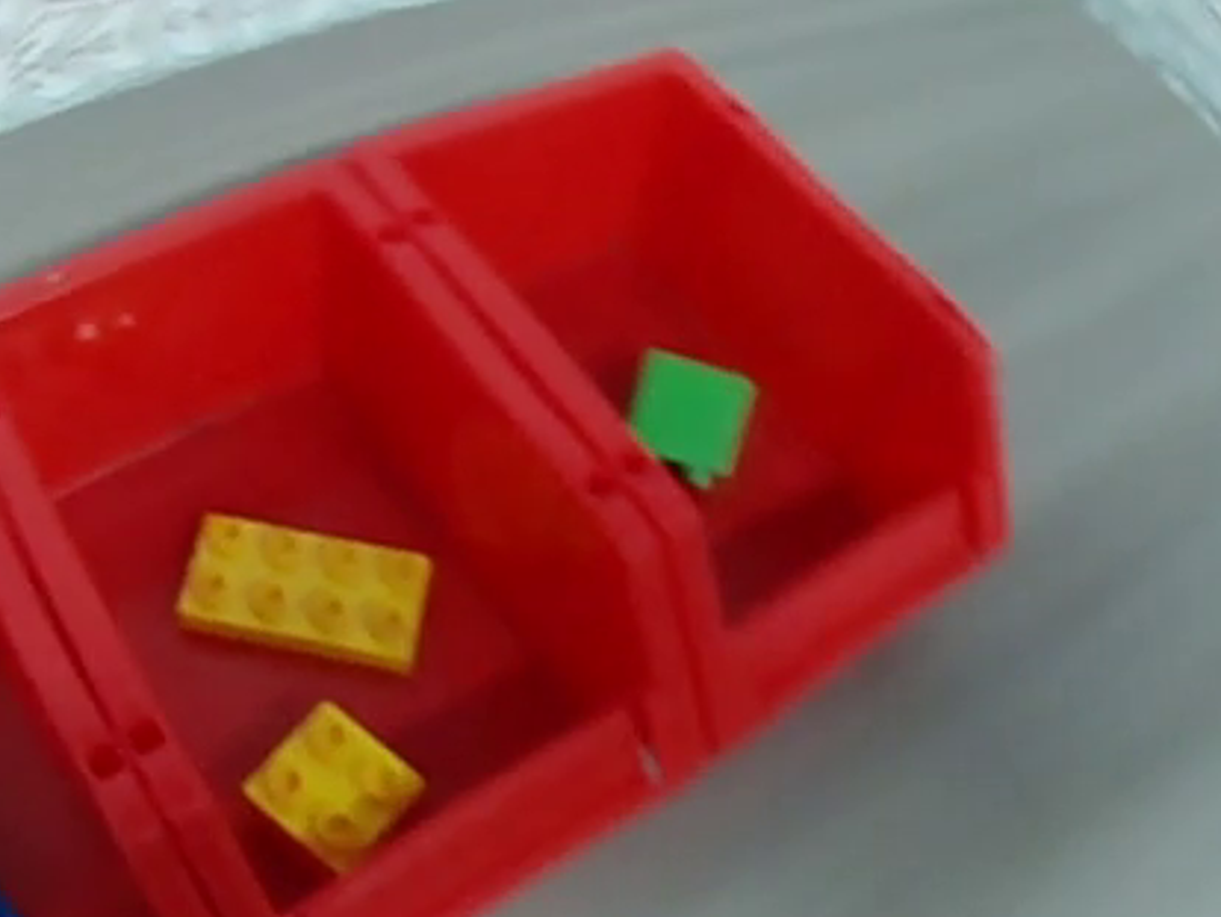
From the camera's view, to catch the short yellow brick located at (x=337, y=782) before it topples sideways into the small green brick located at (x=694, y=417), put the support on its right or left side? Right
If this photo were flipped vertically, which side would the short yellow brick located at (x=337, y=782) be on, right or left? Left
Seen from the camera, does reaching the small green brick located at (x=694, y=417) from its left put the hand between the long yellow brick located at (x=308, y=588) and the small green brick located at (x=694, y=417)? Yes
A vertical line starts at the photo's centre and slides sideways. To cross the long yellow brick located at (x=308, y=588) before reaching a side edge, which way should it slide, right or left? Left
